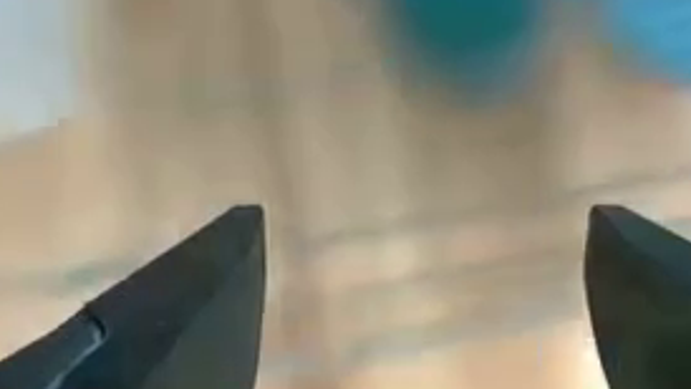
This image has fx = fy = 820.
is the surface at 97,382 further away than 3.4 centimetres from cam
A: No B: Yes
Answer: B
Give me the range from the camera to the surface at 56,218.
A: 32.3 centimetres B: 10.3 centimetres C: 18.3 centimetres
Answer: A
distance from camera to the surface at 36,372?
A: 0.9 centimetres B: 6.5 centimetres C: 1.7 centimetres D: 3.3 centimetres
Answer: B
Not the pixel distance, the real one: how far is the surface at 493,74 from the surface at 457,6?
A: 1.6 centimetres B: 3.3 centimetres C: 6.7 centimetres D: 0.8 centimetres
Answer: B
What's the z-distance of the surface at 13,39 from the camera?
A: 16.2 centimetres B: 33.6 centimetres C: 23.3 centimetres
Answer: B
